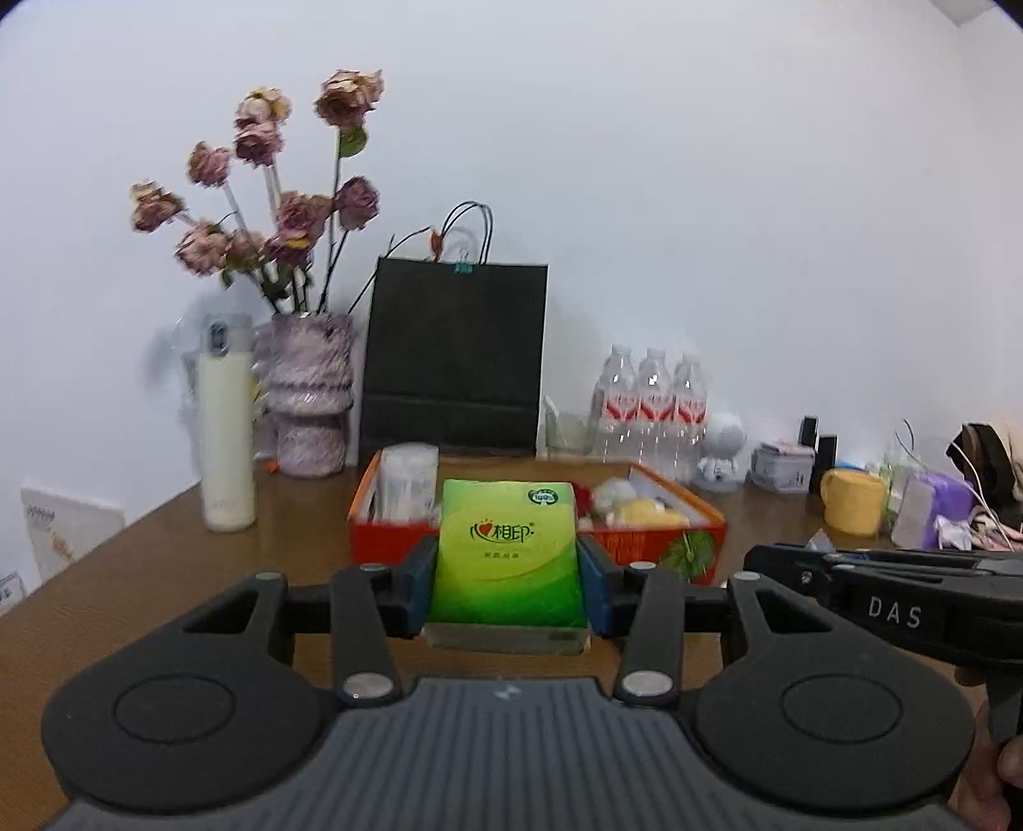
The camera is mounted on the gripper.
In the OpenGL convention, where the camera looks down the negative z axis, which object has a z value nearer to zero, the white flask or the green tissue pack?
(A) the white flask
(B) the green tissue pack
B
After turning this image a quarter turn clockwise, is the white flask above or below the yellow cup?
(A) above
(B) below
A
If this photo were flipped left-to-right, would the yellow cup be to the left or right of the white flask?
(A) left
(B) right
A
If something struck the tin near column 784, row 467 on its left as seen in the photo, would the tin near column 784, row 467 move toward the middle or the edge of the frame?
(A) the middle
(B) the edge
B
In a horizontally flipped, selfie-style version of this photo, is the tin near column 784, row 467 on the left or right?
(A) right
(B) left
B
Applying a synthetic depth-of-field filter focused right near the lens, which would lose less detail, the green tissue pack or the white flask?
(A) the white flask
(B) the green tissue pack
B
